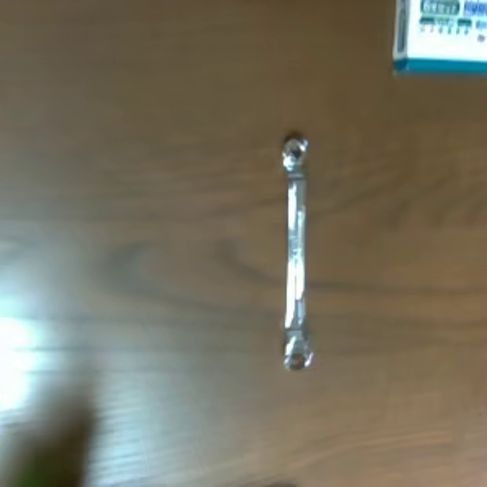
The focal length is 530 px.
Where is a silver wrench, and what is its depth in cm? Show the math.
Position in the image: (297, 331)
Endpoints: (296, 135), (298, 368)
Size in the image = √((298 − 296)² + (368 − 135)²) = 233 px
True size ≈ 17.1 cm
Distance from the camera = focal length × true size / size in the image = 530 × 17.1 / 233 = 38.9 cm
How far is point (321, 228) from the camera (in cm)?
38.0
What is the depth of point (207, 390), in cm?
38.2
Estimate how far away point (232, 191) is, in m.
0.365
